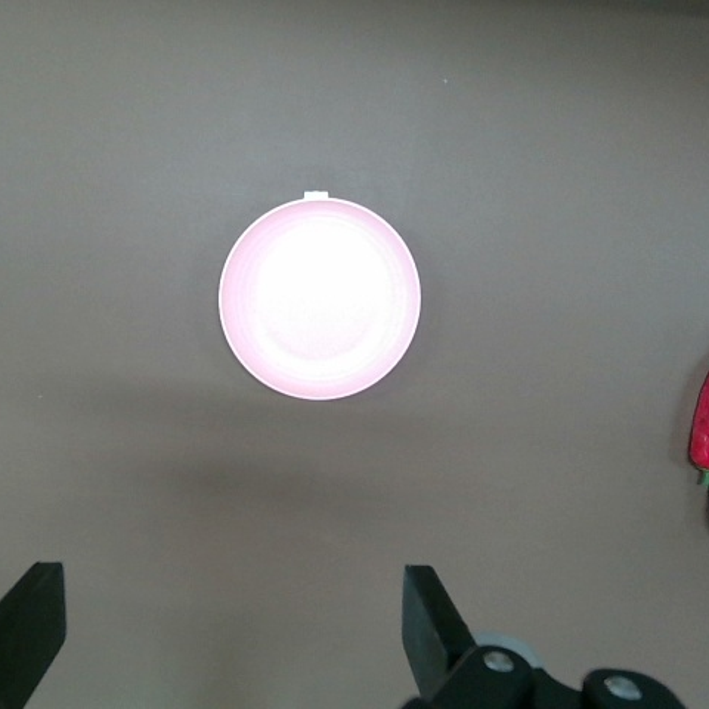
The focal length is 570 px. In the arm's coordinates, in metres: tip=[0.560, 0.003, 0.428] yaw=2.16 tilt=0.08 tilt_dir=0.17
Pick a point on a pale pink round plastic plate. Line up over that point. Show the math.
Pale pink round plastic plate: at (318, 294)
Going straight down, the gripper lands at: (275, 354)
Gap right in the picture ≈ 0.044 m
Gap up in the picture ≈ 0.059 m
Picture right, in the arm's axes = (cos(yaw), sin(yaw)) = (cos(2.16), sin(2.16)) = (-0.556, 0.831)
Picture up, in the arm's axes = (-sin(yaw), cos(yaw)) = (-0.831, -0.556)
Move = gap right × picture right + gap up × picture up = 0.044 × (-0.556, 0.831) + 0.059 × (-0.831, -0.556) = (-0.073, 0.004) m
Goal = tip + move = (0.560, 0.003) + (-0.073, 0.004) = (0.487, 0.007) m
Length of the move = √((-0.073)² + 0.004²) = 0.073 m
Lined up to begin with (within 0.02 m)? 0.073 ≥ 0.02, so no
